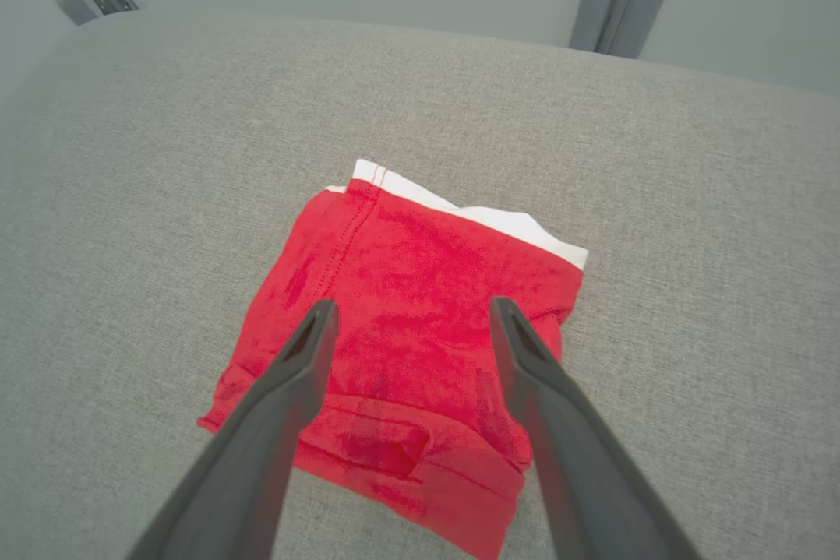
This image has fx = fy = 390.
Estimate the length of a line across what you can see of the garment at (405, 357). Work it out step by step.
Physical size ~ 14.0 cm
Opposite edges: (348, 488), (472, 208)
Size in the image = sqrt((472 - 348)**2 + (488 - 208)**2) = 306 px
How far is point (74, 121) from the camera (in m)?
0.342
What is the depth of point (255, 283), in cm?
25.2
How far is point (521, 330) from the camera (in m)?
0.091
